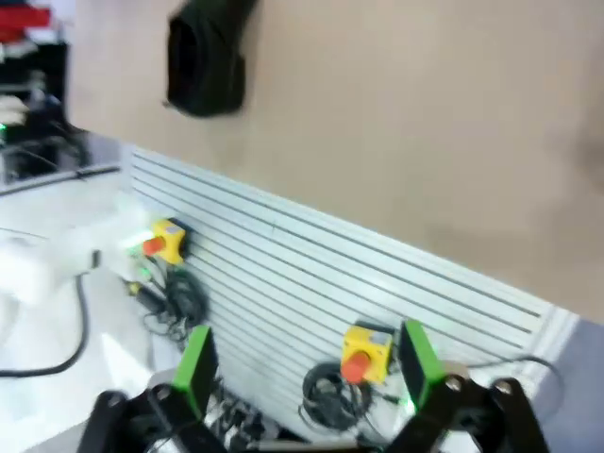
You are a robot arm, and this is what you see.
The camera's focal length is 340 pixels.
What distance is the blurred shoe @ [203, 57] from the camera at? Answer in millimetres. Approximately 329 millimetres.
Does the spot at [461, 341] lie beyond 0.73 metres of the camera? nope
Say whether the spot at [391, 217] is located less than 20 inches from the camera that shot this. yep
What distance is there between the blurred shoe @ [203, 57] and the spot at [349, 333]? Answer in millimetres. My estimate is 454 millimetres.
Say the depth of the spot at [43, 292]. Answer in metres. The depth is 0.53 metres.
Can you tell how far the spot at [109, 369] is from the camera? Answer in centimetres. About 104 centimetres.
